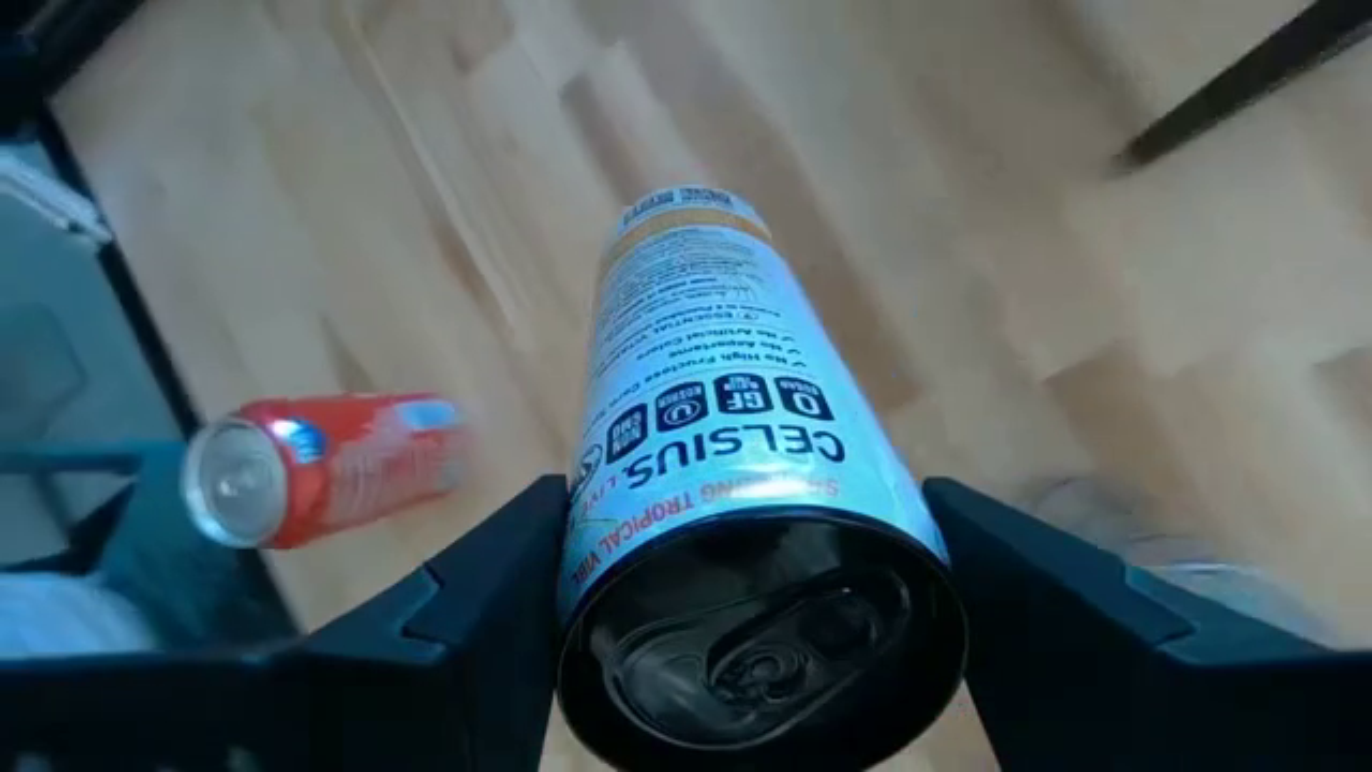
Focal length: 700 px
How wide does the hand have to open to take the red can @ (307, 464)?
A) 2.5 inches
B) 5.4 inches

A)

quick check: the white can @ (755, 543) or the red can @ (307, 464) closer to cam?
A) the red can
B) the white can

B)

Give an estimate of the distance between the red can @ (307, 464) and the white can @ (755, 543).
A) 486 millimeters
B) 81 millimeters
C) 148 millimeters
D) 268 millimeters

D)

